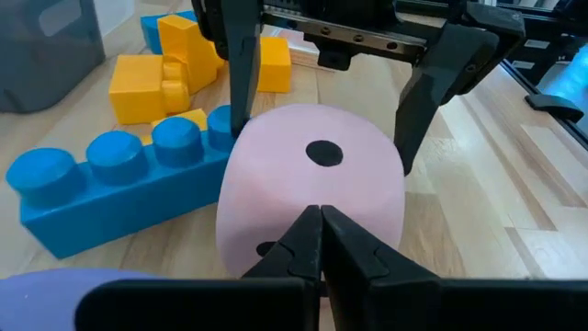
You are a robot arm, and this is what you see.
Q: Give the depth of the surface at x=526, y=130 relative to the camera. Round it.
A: Roughly 30 cm
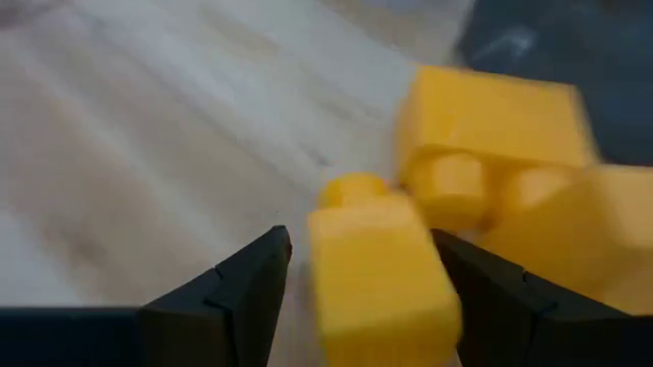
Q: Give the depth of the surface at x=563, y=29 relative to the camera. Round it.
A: Roughly 20 cm
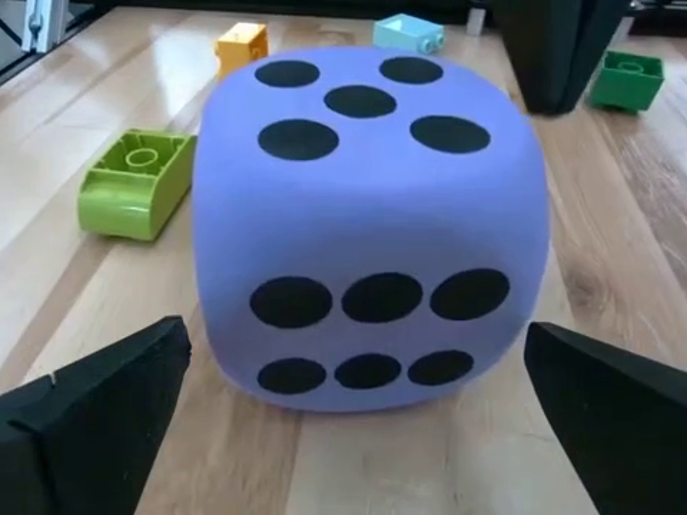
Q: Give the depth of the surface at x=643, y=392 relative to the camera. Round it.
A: Roughly 8 cm
